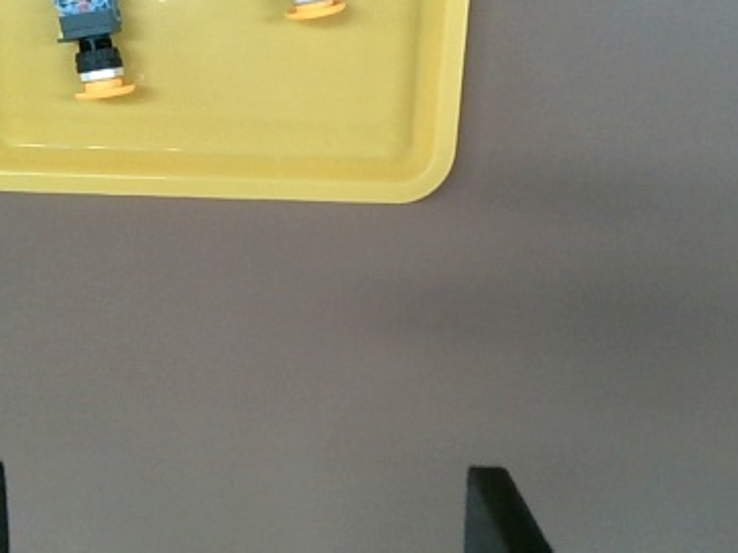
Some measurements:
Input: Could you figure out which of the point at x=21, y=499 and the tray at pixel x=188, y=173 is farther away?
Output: The point at x=21, y=499
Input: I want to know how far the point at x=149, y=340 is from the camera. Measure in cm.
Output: 56.8 cm
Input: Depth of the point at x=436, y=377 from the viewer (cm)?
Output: 59.7 cm
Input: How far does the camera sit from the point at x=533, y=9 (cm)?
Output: 51.1 cm
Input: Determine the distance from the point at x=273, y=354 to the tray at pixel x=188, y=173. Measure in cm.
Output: 15.1 cm
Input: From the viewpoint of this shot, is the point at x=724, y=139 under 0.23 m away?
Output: No
